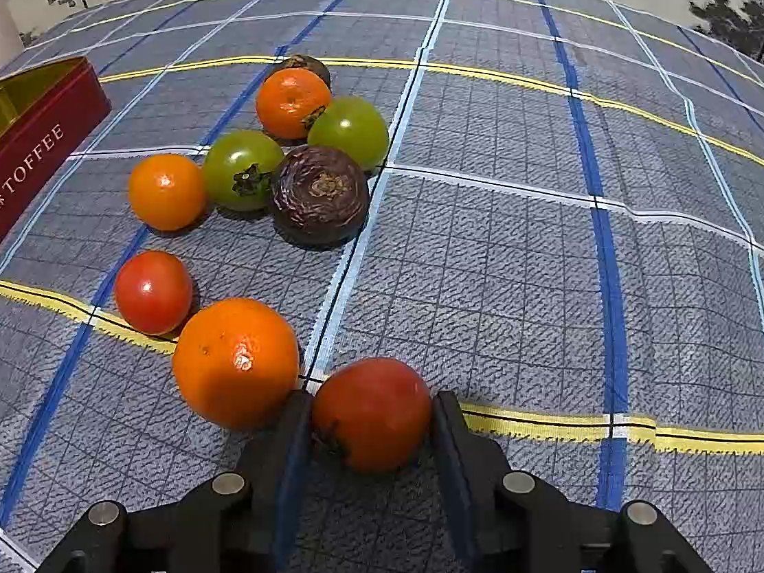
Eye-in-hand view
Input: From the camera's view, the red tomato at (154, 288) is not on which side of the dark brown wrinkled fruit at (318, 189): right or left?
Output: right
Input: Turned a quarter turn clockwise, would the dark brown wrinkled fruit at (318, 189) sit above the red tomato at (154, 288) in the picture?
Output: no
